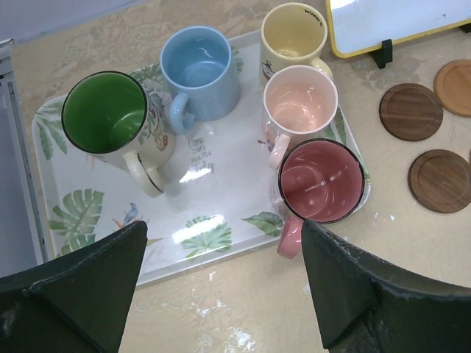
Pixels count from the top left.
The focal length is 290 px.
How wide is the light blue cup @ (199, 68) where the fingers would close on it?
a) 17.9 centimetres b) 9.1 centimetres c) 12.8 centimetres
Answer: b
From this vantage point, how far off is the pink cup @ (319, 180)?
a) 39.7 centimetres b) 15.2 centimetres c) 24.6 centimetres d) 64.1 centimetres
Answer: a
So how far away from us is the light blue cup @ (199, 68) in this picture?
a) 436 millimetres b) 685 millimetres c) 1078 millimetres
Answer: a
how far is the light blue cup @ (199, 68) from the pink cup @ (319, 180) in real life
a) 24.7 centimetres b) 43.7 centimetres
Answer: a
